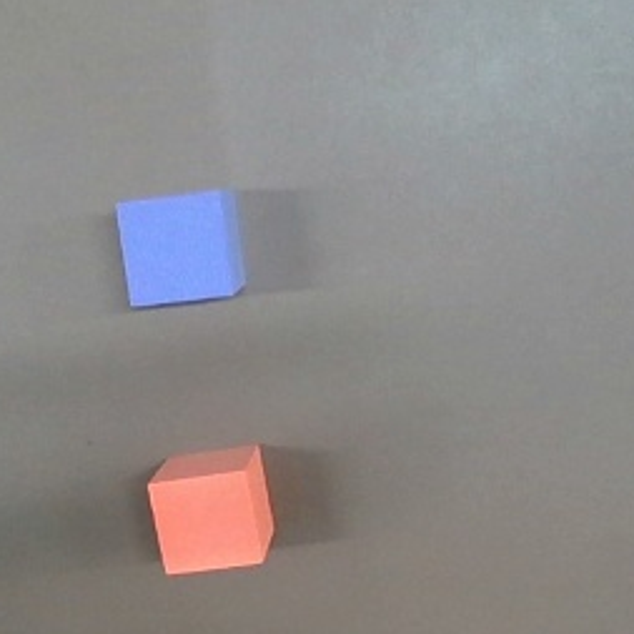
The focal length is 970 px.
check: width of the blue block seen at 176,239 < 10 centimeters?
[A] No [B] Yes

[B]

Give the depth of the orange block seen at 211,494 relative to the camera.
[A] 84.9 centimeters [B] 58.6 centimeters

[B]

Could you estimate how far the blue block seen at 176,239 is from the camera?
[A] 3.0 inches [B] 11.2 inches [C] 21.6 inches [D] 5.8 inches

[C]

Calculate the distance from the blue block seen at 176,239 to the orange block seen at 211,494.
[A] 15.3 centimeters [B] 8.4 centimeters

[A]

